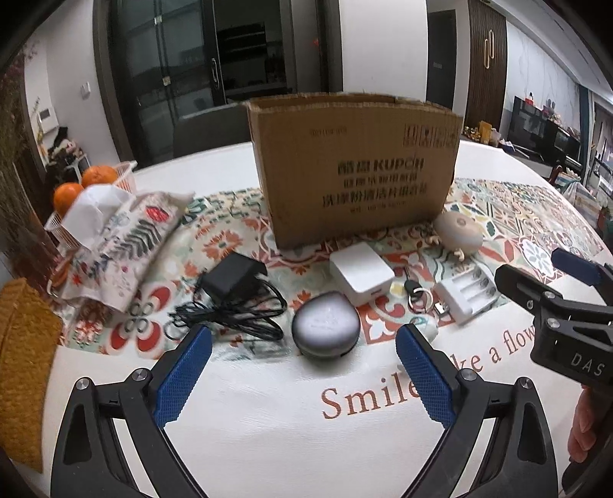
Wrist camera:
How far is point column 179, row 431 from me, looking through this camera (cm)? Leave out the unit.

13.0

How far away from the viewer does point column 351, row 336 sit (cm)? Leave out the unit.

16.4

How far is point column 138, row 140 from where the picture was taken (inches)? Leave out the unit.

48.0

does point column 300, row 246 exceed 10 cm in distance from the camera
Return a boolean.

True

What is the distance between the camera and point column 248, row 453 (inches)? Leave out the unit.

4.9

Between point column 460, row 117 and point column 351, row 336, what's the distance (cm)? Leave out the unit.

25.5

